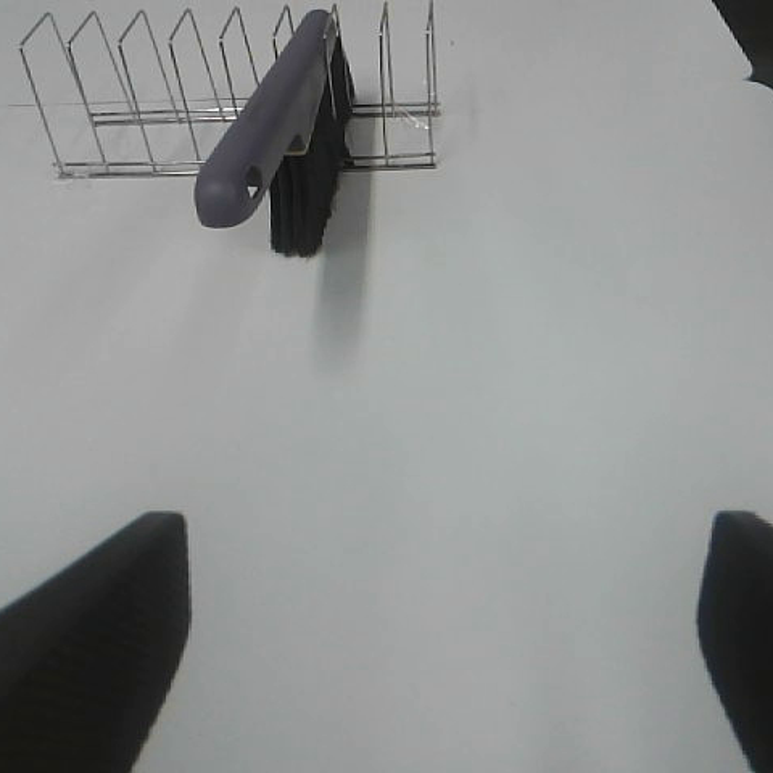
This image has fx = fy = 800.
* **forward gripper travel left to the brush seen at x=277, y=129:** 367 mm
